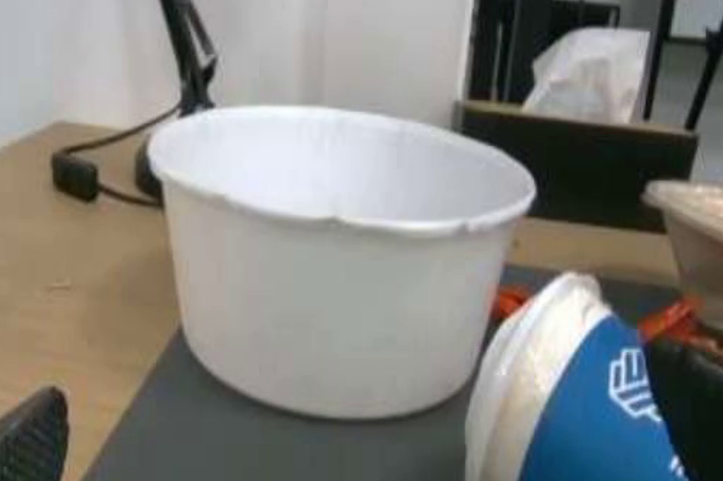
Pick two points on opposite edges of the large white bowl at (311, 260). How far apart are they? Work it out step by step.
Real size ≈ 17.7 cm
Edge pixels: (170, 242), (495, 284)
Apparent size = √((495 − 170)² + (284 − 242)²) = 328 px
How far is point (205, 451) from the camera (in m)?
0.343
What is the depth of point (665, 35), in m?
2.327
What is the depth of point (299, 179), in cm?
52.3
